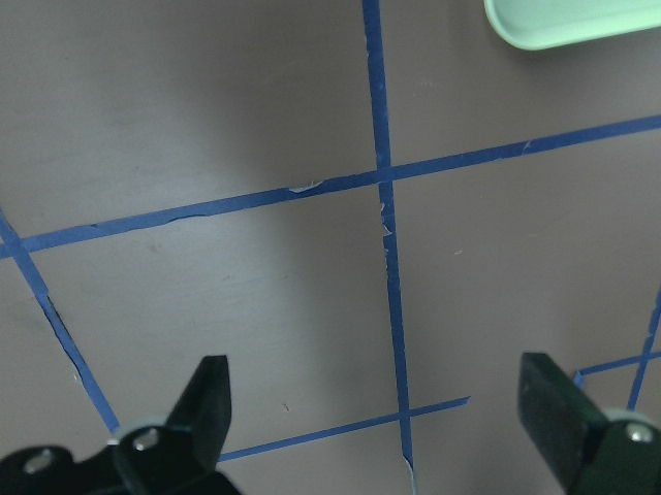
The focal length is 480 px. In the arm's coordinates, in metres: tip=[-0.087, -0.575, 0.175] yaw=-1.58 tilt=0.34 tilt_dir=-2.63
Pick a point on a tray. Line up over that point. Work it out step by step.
Tray: pixel (568, 21)
Where the gripper would land: (313, 176)
Offset right in the picture ≈ 0.158 m
Offset up in the picture ≈ 0.086 m
Picture right, in the arm's axes = (cos(yaw), sin(yaw)) = (cos(-1.58), sin(-1.58)) = (-0.009, -1.000)
Picture up, in the arm's axes = (-sin(yaw), cos(yaw)) = (1.000, -0.009)
Move = offset right * picture right + offset up * picture up = 0.158 * (-0.009, -1.000) + 0.086 * (1.000, -0.009) = (0.085, -0.159) m
Goal = tip + move = (-0.087, -0.575) + (0.085, -0.159) = (-0.002, -0.734) m
Distance to move = sqrt(0.085^2 + (-0.159)^2) = 0.180 m
Lined up before the move (within 0.02 m)? 0.180 >= 0.02, so no
